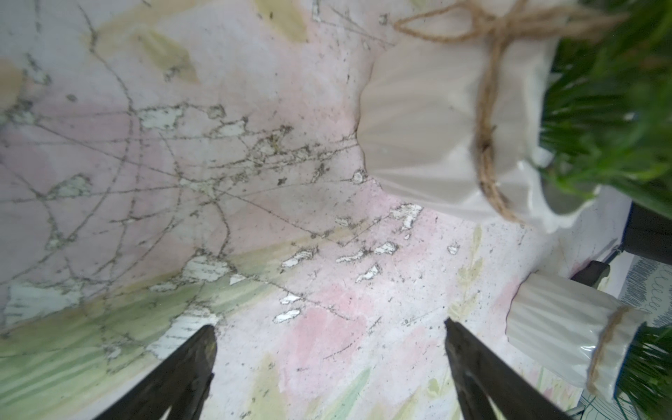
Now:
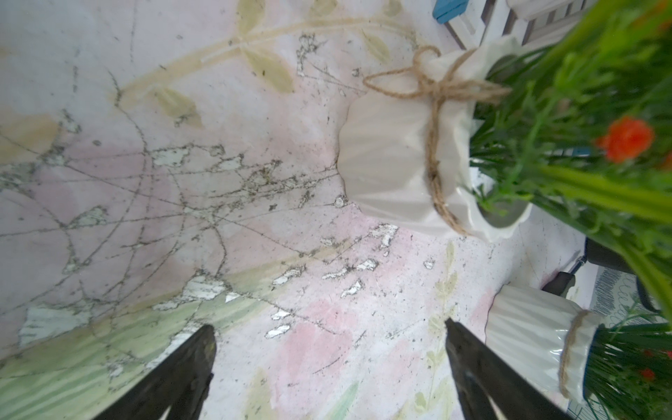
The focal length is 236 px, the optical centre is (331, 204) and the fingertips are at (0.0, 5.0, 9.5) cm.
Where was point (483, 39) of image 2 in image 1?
out of view
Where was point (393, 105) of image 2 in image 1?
[436, 52]
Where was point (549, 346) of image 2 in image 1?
[580, 341]
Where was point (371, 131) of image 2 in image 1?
[403, 89]
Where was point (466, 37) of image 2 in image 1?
out of view
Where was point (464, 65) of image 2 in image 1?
out of view
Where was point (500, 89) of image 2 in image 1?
[604, 17]
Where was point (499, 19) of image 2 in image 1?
out of view
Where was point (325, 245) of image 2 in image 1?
[340, 225]
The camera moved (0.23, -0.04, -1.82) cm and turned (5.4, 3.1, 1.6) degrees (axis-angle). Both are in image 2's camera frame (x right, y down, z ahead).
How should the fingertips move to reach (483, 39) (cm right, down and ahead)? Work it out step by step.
In image 1: out of view, so can't triangulate
Depth by eye ≈ 19.1 cm
Right of the camera ≈ 12.3 cm
Down from the camera ≈ -12.5 cm
From the fingertips = (right, down, depth) − fingertips = (12.3, -12.5, 19.1) − (0.0, 5.0, 9.5) = (12.3, -17.5, 9.6) cm
Between the fingers? no
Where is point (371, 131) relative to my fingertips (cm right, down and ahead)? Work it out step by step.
In image 1: (403, 89)
Lens distortion: small, but non-square pixels can throw off triangulation
Depth by eye ≈ 12.1 cm
Right of the camera ≈ 2.0 cm
Down from the camera ≈ -3.5 cm
From the fingertips = (right, down, depth) − fingertips = (2.0, -3.5, 12.1) − (0.0, 5.0, 9.5) = (2.0, -8.5, 2.6) cm
Between the fingers? no
